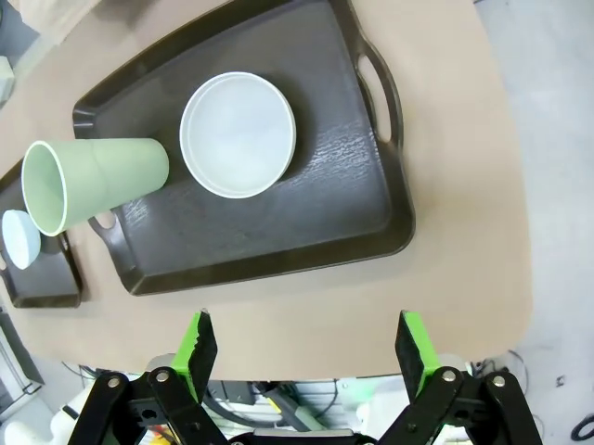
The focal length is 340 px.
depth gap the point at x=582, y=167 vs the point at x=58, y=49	22 inches
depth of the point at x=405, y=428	3 inches
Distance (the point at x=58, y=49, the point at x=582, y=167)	62 inches
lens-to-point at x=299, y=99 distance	12 inches
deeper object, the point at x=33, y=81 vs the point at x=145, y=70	the point at x=33, y=81
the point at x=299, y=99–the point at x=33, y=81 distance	20 inches
